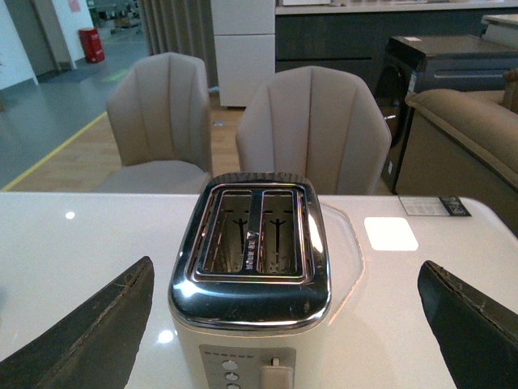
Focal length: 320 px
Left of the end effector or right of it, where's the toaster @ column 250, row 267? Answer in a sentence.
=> The lateral correction needed for the toaster @ column 250, row 267 is to the left.
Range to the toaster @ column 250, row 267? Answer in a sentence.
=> The z-distance from the camera to the toaster @ column 250, row 267 is 31.0 centimetres.
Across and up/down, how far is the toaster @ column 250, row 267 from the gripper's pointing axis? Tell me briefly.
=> You'd move 1.7 centimetres left and 14.3 centimetres down.
